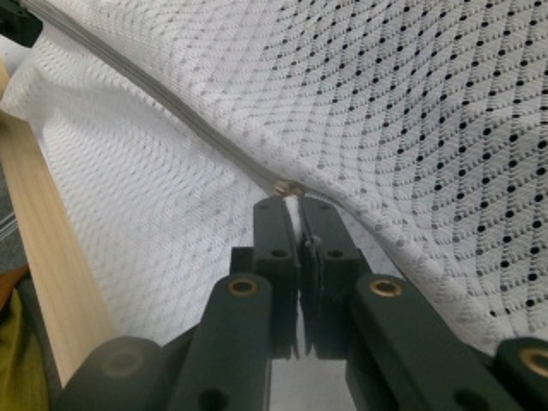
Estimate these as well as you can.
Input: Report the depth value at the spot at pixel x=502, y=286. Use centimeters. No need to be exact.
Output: 12 cm.
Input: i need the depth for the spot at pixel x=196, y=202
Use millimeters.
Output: 170 mm.
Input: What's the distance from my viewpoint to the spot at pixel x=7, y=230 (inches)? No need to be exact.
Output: 48 in.
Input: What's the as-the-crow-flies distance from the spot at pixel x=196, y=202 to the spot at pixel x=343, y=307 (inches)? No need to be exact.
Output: 4 in.
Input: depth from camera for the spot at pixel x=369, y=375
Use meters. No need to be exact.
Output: 0.07 m.
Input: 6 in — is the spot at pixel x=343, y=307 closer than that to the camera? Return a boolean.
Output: True
